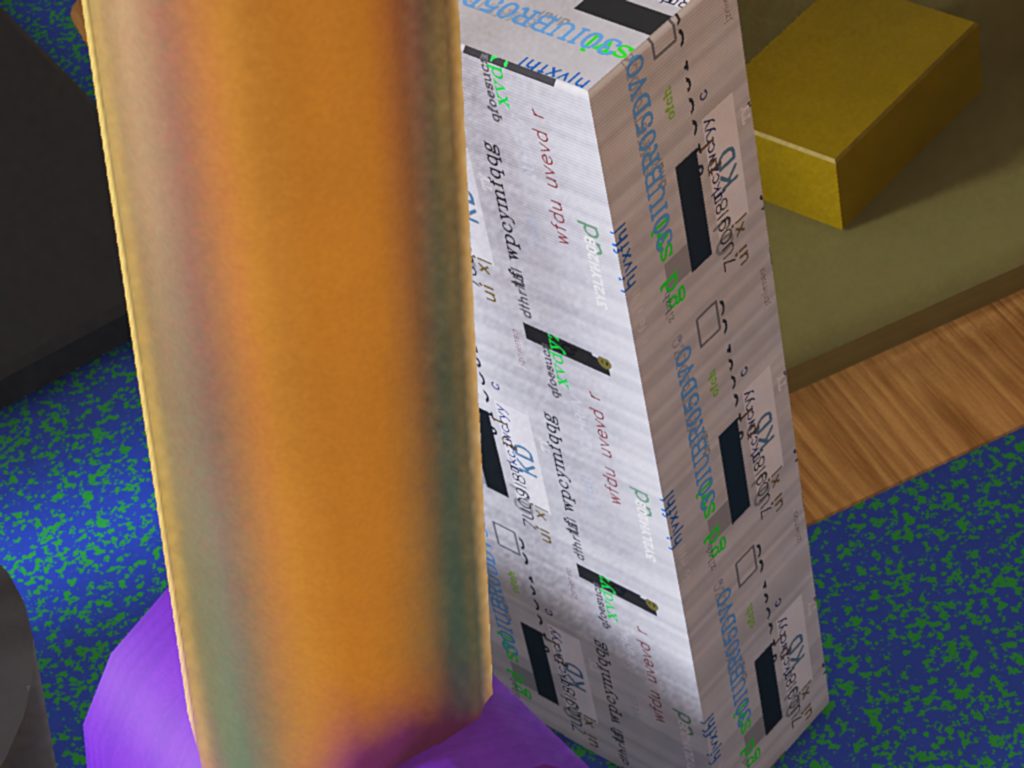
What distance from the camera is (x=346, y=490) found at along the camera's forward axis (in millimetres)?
302

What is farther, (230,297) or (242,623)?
(242,623)

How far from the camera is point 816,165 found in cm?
62.0

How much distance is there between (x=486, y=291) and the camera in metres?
0.451

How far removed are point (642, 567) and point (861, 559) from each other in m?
0.103

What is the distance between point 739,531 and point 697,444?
0.030 meters

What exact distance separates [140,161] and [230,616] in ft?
0.208

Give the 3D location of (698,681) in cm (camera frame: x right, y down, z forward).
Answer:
(3.5, 5.5, 48.9)

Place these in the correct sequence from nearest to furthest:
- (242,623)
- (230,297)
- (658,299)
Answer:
(230,297) < (242,623) < (658,299)

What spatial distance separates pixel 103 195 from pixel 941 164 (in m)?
0.215

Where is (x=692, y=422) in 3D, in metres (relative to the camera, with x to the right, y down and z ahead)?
(0.031, 0.007, 0.453)

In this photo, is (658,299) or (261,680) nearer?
(261,680)

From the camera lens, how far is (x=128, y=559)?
0.601 m

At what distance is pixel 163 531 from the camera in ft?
1.068

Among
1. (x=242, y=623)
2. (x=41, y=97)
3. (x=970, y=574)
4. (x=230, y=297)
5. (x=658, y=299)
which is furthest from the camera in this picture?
(x=41, y=97)

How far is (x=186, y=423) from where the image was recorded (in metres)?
0.301

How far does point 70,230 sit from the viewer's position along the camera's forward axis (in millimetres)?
673

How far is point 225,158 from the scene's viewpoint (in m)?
0.275

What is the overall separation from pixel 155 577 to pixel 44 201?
0.438 feet

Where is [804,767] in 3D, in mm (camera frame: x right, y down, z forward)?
(59, 77, 526)

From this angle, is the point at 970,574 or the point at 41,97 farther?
the point at 41,97

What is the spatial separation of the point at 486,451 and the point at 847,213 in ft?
0.568

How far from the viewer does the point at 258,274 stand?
0.929ft
